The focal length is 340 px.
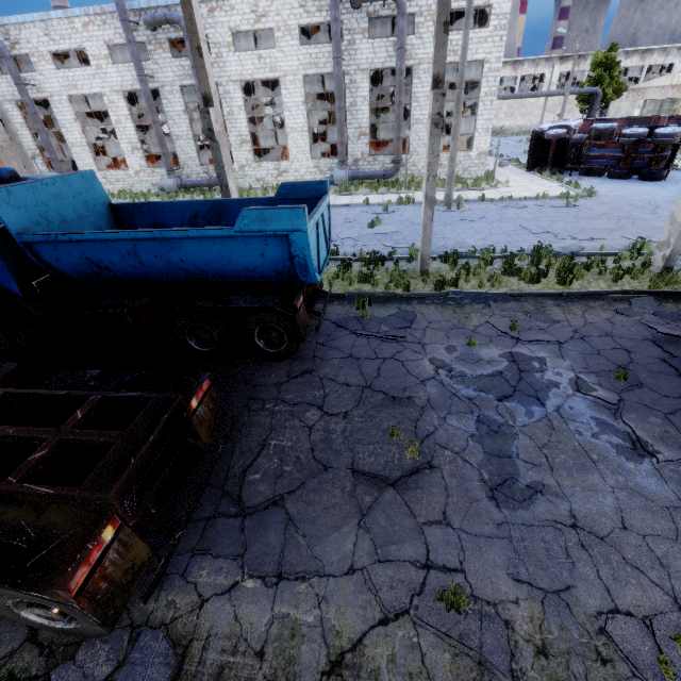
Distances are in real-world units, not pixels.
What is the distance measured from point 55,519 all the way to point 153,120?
29.7m

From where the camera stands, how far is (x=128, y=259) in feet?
22.0

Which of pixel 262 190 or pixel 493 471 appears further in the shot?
pixel 262 190

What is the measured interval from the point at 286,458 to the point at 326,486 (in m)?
0.86

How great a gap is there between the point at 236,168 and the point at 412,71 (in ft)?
47.0

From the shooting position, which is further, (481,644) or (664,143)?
(664,143)

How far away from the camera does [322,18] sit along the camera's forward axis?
2152 centimetres

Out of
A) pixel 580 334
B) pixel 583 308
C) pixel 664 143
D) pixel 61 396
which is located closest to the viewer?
pixel 61 396

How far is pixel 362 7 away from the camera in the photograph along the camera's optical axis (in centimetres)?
2105

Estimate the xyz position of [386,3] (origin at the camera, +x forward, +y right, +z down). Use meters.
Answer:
(20.81, 2.83, -20.58)

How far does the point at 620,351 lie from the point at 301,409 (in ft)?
22.3

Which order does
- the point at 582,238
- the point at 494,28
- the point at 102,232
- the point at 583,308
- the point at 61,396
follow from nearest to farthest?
the point at 61,396
the point at 102,232
the point at 583,308
the point at 582,238
the point at 494,28

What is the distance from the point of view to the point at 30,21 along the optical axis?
910 inches

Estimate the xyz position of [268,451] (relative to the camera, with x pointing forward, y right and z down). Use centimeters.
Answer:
(551, -116, 180)

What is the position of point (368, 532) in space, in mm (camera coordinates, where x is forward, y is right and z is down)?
(4402, 365, 2483)

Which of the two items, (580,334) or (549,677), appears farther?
(580,334)

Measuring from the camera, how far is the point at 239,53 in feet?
75.3

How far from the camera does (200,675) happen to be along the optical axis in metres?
3.36

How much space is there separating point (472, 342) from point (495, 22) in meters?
24.3

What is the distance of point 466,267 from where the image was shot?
11.4m

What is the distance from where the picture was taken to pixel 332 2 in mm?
20141

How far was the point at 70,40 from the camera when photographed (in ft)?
77.3

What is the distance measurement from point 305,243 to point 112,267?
4.18 metres
